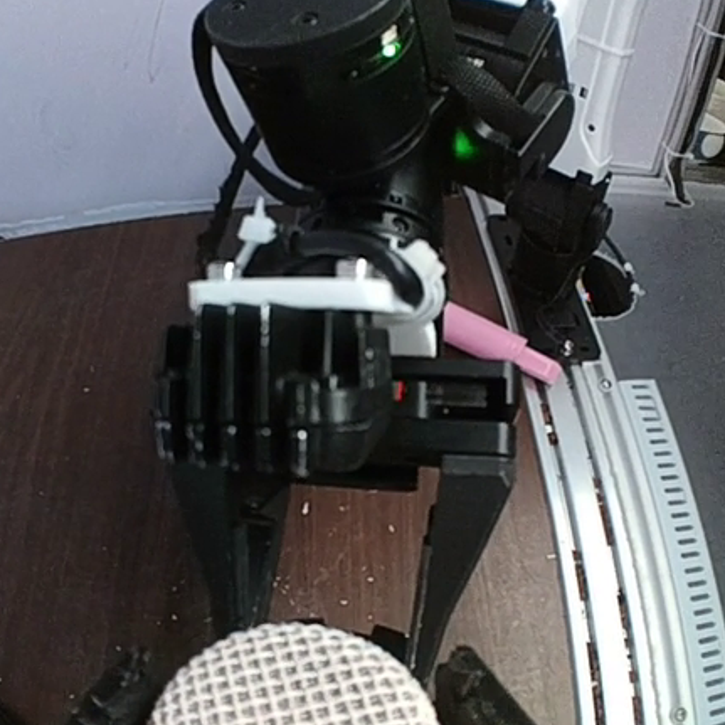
(1) At what distance from the camera does the mounted microphone at (x=280, y=697) appear, in centimetres? Answer in JSON.
Solution: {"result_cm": 6.5}
